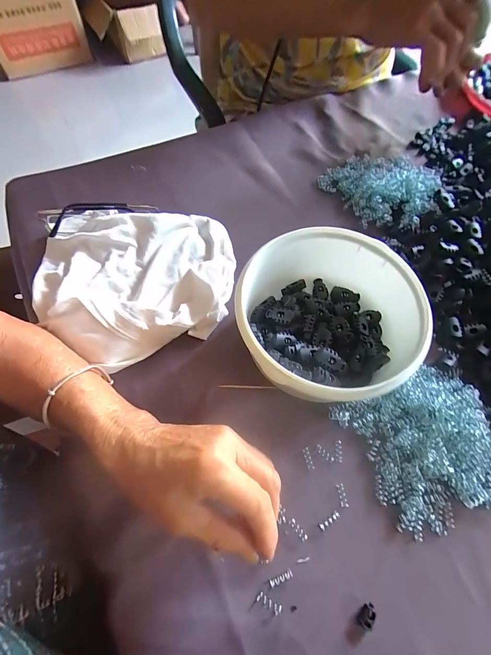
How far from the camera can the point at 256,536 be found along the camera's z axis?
189 millimetres

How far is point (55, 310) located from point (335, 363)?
0.880ft

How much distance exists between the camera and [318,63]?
468 mm

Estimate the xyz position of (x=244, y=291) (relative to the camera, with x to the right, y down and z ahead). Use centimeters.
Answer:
(-0.1, -3.2, 26.9)

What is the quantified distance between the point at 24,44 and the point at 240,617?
2.083 m

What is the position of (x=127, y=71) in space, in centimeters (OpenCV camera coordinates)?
(-53.2, -115.8, 136.7)

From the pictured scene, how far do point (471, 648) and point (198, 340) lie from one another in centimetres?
32.1

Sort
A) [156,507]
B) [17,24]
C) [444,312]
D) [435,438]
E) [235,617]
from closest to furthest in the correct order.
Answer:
[156,507] → [235,617] → [435,438] → [444,312] → [17,24]

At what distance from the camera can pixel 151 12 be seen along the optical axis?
1157 millimetres

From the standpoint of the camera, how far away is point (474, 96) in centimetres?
48.7

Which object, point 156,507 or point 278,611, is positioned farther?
point 278,611

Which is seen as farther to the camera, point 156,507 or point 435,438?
point 435,438

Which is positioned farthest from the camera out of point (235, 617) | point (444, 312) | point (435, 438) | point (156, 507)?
point (444, 312)

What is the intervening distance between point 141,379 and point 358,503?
22.7cm

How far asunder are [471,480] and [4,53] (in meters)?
2.177

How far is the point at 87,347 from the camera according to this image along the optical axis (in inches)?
11.59

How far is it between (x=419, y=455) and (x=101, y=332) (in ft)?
1.025

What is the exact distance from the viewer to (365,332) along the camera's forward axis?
297 mm

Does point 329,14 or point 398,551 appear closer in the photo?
point 398,551

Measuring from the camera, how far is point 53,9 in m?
1.290

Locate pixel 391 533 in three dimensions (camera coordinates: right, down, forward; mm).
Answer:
(120, 169, 248)

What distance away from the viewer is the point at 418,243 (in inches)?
13.98

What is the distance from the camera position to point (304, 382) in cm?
22.9
